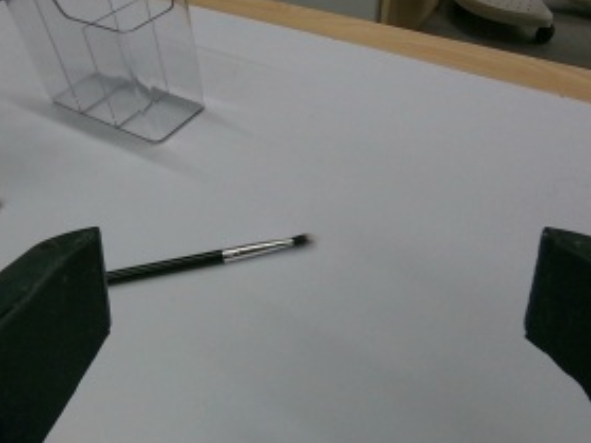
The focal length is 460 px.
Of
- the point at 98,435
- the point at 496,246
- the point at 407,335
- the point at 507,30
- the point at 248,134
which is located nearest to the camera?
the point at 98,435

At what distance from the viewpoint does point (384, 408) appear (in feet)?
0.671

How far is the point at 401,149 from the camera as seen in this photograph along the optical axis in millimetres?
327

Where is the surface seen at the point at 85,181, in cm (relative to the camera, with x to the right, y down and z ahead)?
(-14.4, -2.8, 30.9)

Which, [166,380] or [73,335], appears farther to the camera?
[166,380]

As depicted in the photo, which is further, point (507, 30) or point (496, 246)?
point (507, 30)

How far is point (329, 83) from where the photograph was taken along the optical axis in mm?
387

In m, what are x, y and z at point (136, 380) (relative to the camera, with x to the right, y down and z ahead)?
(-0.074, 0.074, 0.212)

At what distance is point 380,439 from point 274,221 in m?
0.135

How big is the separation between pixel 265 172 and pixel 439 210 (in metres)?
0.114

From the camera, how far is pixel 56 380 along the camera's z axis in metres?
0.071

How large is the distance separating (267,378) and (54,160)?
9.03 inches

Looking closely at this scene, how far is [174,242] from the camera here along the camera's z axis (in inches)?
10.65

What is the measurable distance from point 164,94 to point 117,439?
0.732ft

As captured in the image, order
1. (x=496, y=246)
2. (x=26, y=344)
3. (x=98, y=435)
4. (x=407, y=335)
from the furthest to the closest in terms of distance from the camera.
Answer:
(x=496, y=246)
(x=407, y=335)
(x=98, y=435)
(x=26, y=344)

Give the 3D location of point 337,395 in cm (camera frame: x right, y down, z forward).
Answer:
(1.9, 7.8, 20.8)

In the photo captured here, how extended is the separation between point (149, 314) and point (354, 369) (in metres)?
0.107

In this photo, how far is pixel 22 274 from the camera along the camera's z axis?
70mm

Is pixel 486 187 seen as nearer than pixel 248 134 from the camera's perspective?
Yes

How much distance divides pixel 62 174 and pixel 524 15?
5.781 feet

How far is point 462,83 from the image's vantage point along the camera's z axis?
0.383m

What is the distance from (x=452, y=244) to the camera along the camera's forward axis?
267 mm

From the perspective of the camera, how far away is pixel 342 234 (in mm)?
274
